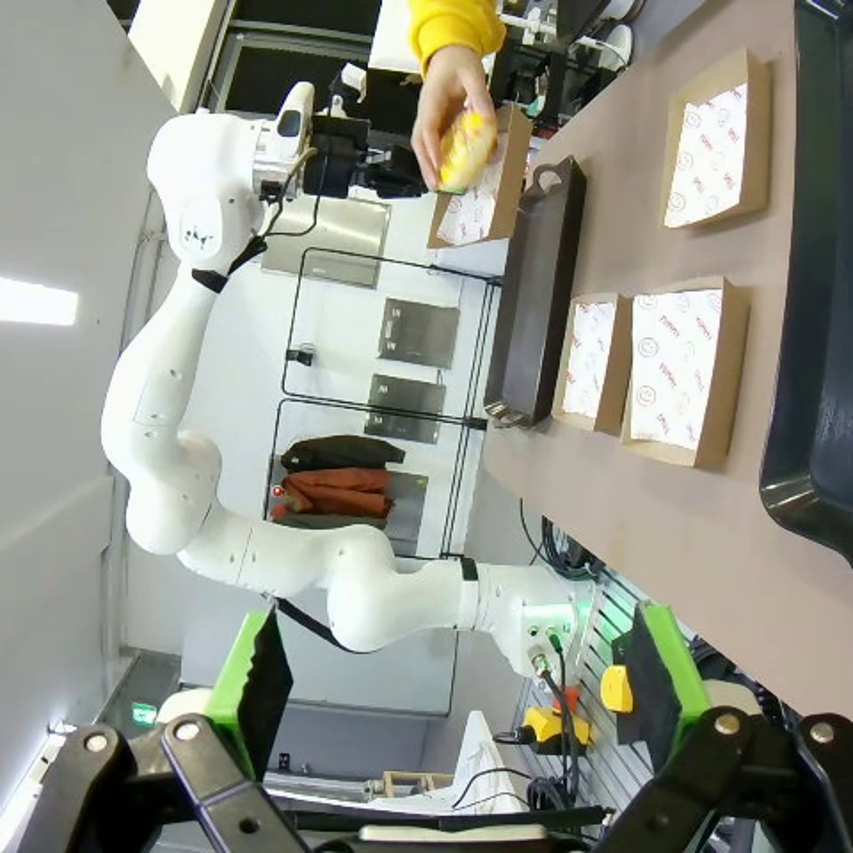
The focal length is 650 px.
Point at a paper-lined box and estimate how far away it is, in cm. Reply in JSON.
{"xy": [592, 381], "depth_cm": 69.4}
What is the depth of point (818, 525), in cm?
32.3
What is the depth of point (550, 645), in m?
0.973
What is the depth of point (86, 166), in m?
2.631
